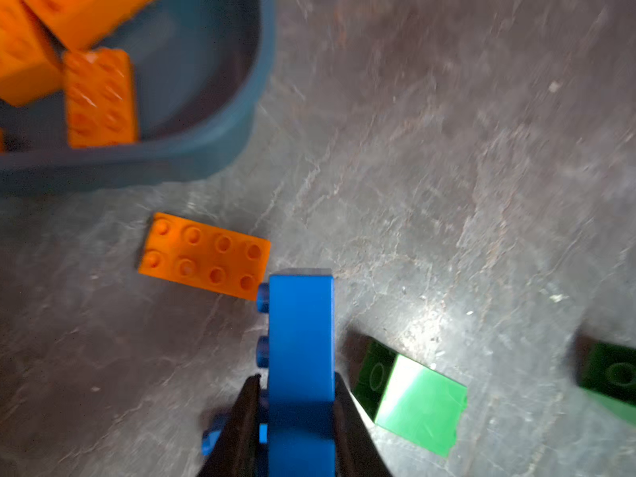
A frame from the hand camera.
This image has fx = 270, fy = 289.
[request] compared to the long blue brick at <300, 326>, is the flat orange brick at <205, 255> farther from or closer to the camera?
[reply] Farther
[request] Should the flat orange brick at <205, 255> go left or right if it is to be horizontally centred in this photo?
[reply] Right
